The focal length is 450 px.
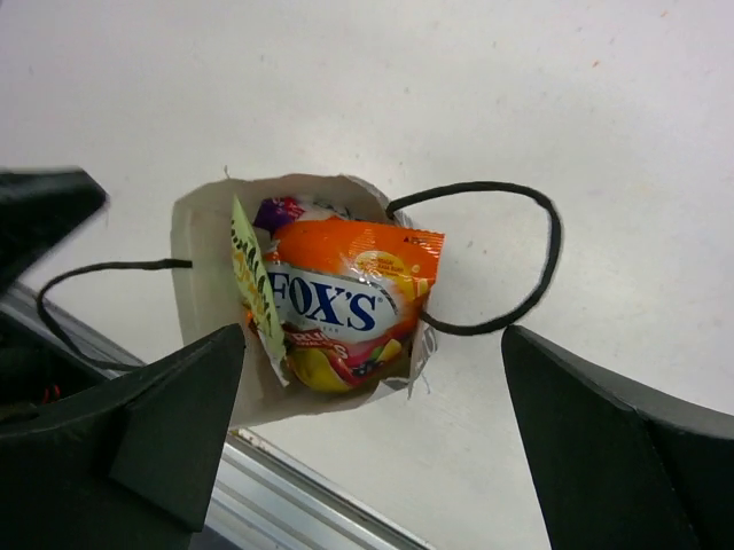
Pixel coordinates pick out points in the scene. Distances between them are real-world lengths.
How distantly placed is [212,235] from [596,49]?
0.36 metres

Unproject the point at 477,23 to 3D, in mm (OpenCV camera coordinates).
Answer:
(94, -239, 413)

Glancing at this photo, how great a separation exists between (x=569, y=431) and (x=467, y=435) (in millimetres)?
337

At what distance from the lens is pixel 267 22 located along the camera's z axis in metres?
0.46

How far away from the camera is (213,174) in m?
0.47

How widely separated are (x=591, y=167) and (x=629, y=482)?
373 mm

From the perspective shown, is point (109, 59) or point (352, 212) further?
point (109, 59)

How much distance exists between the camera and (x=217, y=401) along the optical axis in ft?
0.41

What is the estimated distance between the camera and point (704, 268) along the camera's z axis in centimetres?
37.2

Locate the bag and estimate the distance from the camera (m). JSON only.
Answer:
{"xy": [201, 264], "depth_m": 0.248}

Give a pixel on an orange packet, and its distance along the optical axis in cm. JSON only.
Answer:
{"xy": [345, 288], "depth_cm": 21.9}

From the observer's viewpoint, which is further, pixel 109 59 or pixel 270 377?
pixel 109 59

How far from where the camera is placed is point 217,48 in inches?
18.60

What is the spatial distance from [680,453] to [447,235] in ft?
1.19

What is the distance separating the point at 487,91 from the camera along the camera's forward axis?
1.349 ft

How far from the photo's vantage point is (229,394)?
13.6cm

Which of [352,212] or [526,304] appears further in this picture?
[526,304]

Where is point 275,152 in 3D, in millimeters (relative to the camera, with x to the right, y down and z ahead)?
(-102, -132, 458)

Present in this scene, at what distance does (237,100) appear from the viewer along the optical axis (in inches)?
18.39

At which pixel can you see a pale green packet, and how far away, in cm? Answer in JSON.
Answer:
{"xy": [255, 288], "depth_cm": 23.1}
